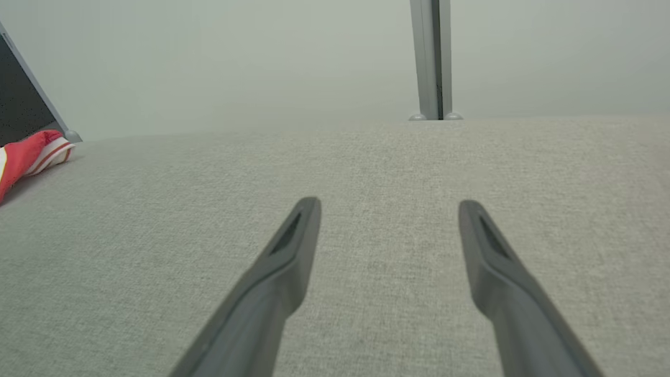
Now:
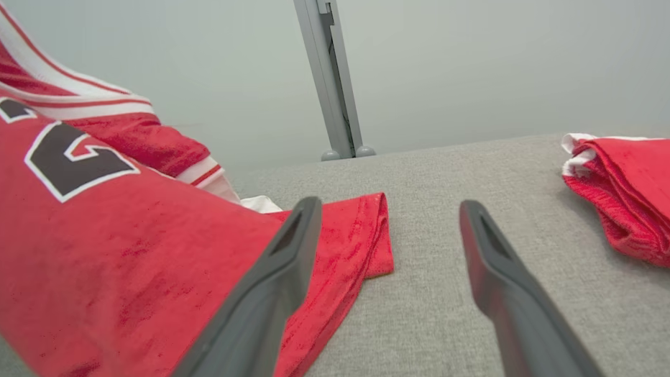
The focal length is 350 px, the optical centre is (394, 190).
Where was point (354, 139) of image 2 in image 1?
[444, 105]
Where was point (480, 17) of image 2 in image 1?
out of view
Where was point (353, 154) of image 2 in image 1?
[442, 118]
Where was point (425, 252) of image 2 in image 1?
[555, 211]
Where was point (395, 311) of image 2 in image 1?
[531, 259]
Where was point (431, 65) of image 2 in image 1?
[538, 33]
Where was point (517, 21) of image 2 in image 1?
out of view
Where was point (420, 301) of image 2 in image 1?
[557, 255]
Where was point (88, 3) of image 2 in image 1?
out of view
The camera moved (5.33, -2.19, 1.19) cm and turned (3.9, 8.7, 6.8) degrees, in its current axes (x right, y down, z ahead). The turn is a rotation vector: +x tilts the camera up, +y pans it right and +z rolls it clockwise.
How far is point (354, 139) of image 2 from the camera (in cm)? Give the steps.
Same point in image 1: (444, 105)
Lens distortion: small
With the camera's turn undone = (444, 105) rotated by (-3.9, -8.7, -6.8) degrees = (382, 128)
Disparity in x = 382 - 354 = 28 px
Pixels from centre = 382 - 394 = -12 px
Depth = (focal length * move right - pixels from centre * move ahead) / disparity = (350 * 5.33 - (-12) * 1.19) / 28 = (1865.5 - (-14.28)) / 28 = 1879.78 / 28 = 67.1 cm
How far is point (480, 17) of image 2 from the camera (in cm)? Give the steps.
Same point in image 1: out of view, so can't triangulate
Estimated depth: about 56.2 cm
